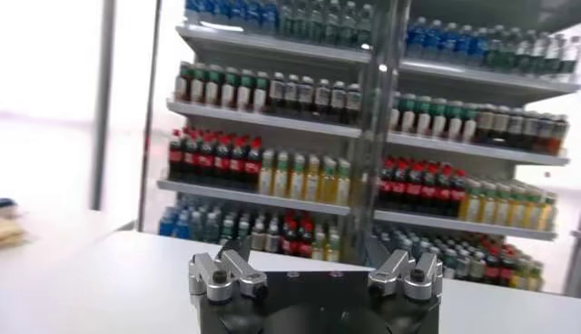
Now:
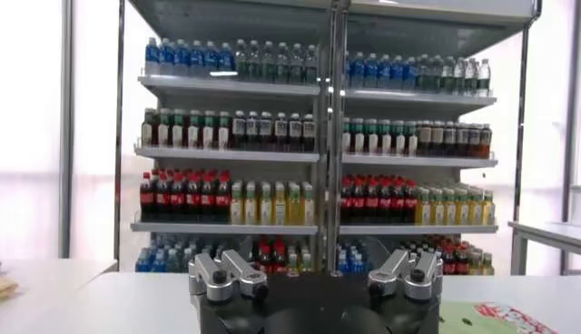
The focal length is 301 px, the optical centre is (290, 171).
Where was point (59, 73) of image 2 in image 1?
[99, 19]
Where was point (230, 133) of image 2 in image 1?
[266, 97]
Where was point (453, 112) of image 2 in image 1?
[523, 98]
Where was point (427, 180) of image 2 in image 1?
[478, 172]
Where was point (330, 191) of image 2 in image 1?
[369, 171]
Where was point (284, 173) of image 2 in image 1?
[320, 146]
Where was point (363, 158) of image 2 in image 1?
[409, 139]
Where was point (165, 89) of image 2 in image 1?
[202, 42]
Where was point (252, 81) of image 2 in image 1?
[297, 41]
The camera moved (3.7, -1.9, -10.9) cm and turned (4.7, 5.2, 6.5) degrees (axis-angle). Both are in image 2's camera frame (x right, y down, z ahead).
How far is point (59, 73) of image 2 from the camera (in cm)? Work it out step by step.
Same point in image 1: (99, 19)
Lens distortion: small
Corrected for the turn = (99, 19) rotated by (-4.7, -5.2, -6.5) degrees = (51, 64)
Parallax in y = 64 - 73 = -9 px, too small to triangulate
Depth ≈ 192.8 cm
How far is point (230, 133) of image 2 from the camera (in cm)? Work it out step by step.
Same point in image 1: (266, 97)
Lens distortion: small
Corrected for the turn = (266, 97) rotated by (-4.7, -5.2, -6.5) degrees = (232, 127)
Parallax in y = 127 - 133 = -6 px, too small to triangulate
Depth ≈ 149.0 cm
